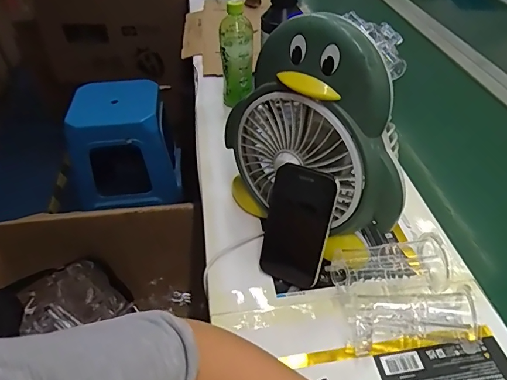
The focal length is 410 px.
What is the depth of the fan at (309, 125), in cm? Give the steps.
Endpoints: (333, 13), (333, 237)
Actual size ≈ 27.8 cm
Apparent size = 237 - 13 = 224 px
Distance from the camera = focal length * actual size / apparent size = 410 * 27.8 / 224 = 50.9 cm
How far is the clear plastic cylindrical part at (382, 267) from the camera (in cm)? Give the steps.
Endpoints: (333, 282), (448, 259)
Actual size ≈ 14.3 cm
Apparent size = sqrt((448 - 333)^2 + (282 - 259)^2) = 117 px
Distance from the camera = focal length * actual size / apparent size = 410 * 14.3 / 117 = 50.1 cm
